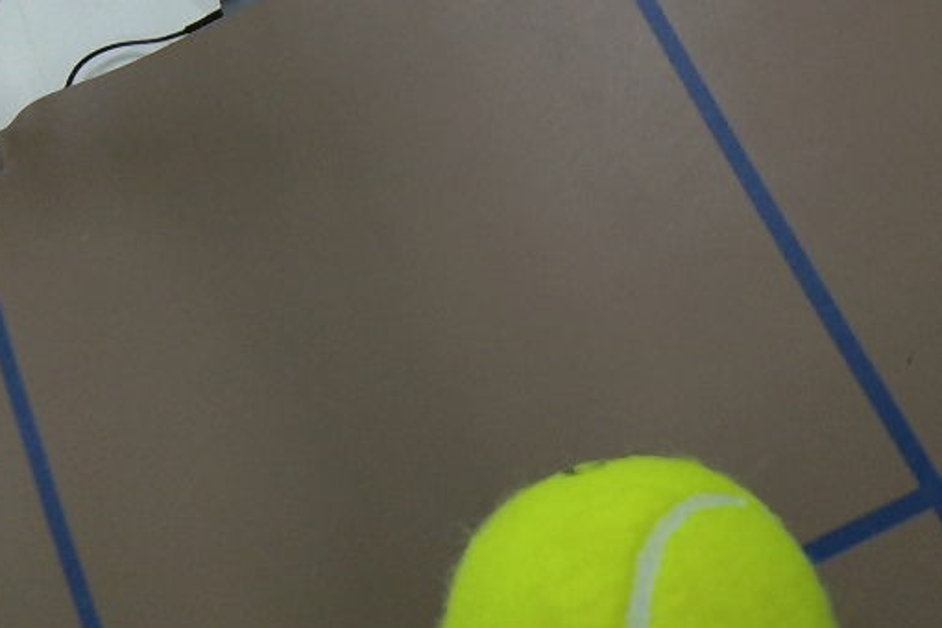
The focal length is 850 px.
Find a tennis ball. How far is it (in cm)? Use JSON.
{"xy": [632, 575], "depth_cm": 12.6}
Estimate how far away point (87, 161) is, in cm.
48.3
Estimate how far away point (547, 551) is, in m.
0.133
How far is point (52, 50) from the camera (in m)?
0.632
